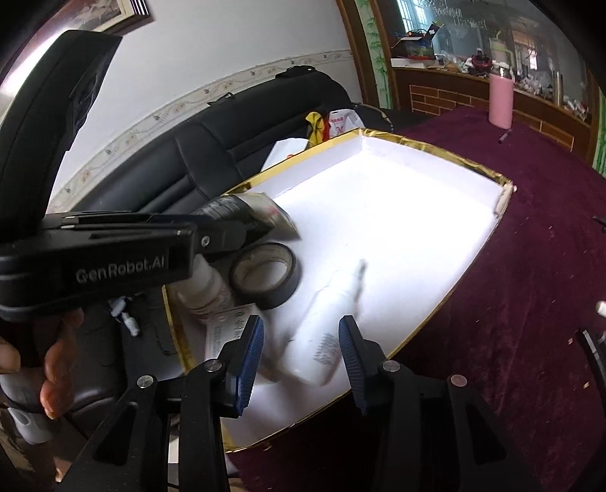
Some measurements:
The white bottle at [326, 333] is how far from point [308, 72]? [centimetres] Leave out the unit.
145.2
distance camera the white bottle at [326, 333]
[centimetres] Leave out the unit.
13.8
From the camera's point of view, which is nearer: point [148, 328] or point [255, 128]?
point [148, 328]
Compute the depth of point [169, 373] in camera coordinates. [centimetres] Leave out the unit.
54.0
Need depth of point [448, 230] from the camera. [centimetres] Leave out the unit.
18.4
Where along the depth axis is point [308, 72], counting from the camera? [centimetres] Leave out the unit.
102.3
